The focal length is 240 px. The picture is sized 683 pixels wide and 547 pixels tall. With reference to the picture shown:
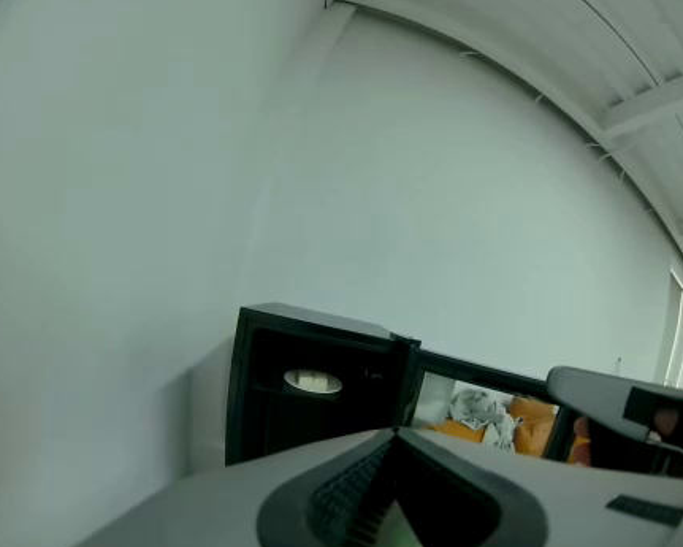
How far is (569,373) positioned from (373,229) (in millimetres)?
934

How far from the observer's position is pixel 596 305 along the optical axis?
1068mm

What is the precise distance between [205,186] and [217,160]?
10.9 centimetres

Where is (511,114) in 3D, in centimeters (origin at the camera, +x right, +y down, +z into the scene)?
(98.8, -106.0, 116.2)

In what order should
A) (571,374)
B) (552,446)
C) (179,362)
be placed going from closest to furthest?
(571,374), (552,446), (179,362)

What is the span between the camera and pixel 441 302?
0.994 meters

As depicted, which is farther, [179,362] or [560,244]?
[560,244]

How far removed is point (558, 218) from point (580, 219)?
0.270m

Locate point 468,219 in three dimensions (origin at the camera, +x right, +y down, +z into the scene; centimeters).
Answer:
(59.5, -27.9, 104.8)

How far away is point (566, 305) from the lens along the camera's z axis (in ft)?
3.422

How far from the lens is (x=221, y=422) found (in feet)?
2.822

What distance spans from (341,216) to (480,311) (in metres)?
0.777

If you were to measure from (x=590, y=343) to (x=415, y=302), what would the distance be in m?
1.397

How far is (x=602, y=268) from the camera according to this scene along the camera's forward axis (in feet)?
3.624

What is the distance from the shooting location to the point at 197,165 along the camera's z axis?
843mm

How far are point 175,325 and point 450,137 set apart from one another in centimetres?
149.0

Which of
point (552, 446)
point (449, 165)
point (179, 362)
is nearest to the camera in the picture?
point (552, 446)

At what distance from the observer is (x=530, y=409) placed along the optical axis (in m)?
0.868

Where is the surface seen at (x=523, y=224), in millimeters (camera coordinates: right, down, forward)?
(971, -309, 1073)

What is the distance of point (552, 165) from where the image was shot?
3.772 ft

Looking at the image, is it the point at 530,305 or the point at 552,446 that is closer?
the point at 552,446

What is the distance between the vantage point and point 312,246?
97.3 cm

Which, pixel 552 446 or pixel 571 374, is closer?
pixel 571 374
